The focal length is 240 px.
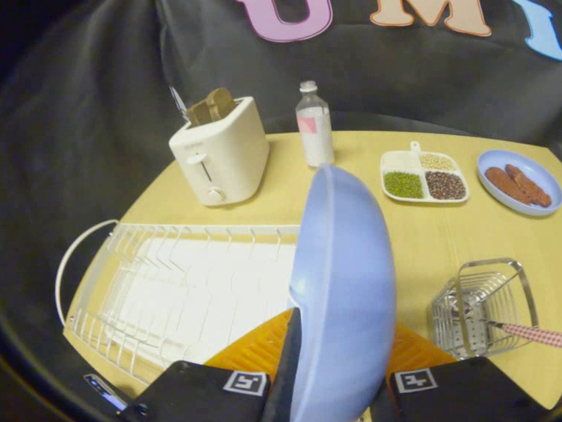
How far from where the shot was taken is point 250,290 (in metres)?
0.309

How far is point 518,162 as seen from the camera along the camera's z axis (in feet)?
1.056

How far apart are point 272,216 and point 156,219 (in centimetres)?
30.3

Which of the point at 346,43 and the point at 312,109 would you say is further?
the point at 346,43

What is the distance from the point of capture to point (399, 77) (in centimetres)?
55.0

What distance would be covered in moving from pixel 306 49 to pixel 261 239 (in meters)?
0.664

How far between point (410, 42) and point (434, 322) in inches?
29.86

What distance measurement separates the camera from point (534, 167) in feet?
0.946

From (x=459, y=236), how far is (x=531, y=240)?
0.458 feet

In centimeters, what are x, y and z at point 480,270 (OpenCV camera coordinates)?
(26.1, 9.4, 23.2)

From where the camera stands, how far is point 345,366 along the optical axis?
2.38 inches

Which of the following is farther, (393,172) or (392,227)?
(393,172)

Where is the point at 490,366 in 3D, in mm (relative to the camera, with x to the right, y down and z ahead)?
(66, 62, 40)

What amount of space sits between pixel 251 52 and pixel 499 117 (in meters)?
0.825

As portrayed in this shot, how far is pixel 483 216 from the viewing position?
0.285 m

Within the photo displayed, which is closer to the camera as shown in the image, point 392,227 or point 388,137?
point 392,227

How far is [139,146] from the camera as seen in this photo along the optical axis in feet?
2.309

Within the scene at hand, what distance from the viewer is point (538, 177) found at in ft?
0.906

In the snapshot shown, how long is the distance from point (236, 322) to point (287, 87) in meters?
0.777

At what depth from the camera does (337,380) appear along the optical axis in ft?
0.188

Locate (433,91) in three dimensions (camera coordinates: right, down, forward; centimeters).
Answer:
(42.5, -42.2, 52.9)
